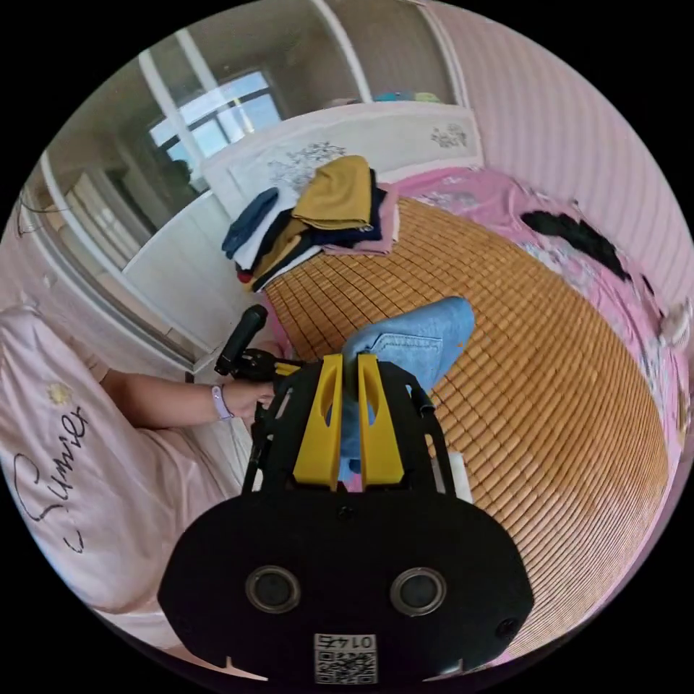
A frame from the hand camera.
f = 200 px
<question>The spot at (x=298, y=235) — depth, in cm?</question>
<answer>It's 59.9 centimetres away.</answer>
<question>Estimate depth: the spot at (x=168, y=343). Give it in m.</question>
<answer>Its depth is about 1.117 metres.</answer>
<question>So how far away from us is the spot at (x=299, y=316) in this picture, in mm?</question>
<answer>The depth is 572 millimetres.</answer>
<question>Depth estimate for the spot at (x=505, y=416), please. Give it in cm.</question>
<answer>The depth is 31.9 centimetres.</answer>
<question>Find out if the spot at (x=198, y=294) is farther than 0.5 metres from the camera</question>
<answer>yep</answer>
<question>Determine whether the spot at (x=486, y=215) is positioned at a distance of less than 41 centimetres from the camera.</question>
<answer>nope</answer>
